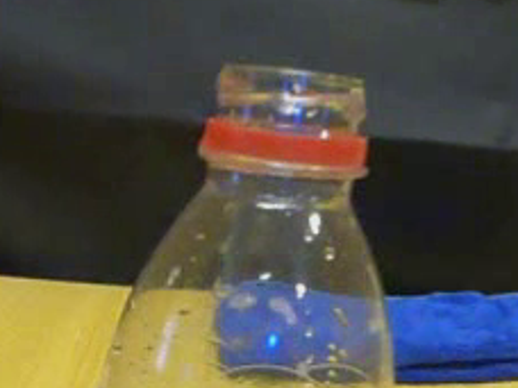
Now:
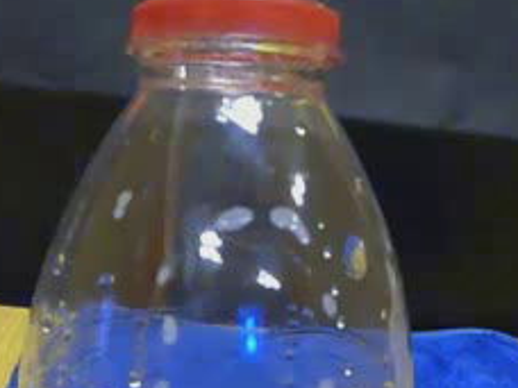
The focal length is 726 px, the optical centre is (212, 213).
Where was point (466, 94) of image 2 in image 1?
[512, 121]
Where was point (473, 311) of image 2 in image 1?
out of view
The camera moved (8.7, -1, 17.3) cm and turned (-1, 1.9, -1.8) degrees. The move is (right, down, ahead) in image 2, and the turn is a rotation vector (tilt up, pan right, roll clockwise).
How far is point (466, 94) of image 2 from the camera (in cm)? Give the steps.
Match in image 1: (512, 121)
Lens distortion: too large to triangulate
Depth by eye: about 43.6 cm
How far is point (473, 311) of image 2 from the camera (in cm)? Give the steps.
Match in image 1: out of view, so can't triangulate
Depth by eye: about 48.3 cm
